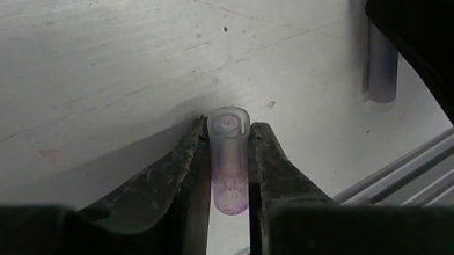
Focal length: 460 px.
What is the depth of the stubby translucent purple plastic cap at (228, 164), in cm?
14.9
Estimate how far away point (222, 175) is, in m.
0.14
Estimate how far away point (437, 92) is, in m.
0.15
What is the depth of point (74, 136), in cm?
12.6
